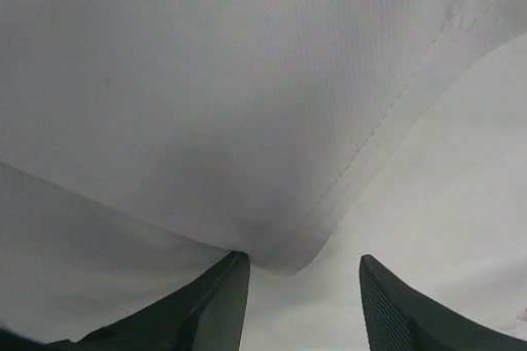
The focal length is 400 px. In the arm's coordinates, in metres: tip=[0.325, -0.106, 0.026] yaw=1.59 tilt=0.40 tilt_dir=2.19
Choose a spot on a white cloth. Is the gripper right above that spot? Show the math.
White cloth: pixel (186, 112)
Going straight down, the gripper lands at: (290, 239)
Error right in the picture ≈ -0.030 m
Error up in the picture ≈ 0.058 m
Picture right, in the arm's axes = (cos(yaw), sin(yaw)) = (cos(1.59), sin(1.59)) = (-0.019, 1.000)
Picture up, in the arm's axes = (-sin(yaw), cos(yaw)) = (-1.000, -0.019)
Move = error right × picture right + error up × picture up = -0.030 × (-0.019, 1.000) + 0.058 × (-1.000, -0.019) = (-0.057, -0.031) m
Goal = tip + move = (0.325, -0.106) + (-0.057, -0.031) = (0.268, -0.137) m
Length of the move = √((-0.057)² + (-0.031)²) = 0.065 m
Lined up (within 0.02 m)? 0.065 ≥ 0.02, so no
